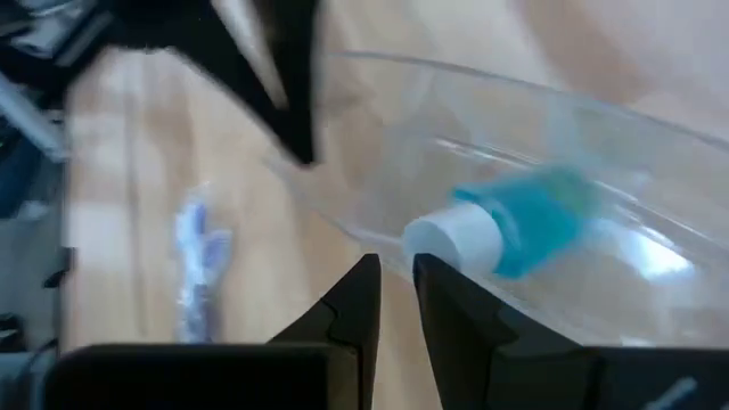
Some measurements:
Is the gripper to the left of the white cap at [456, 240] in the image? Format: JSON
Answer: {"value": true}
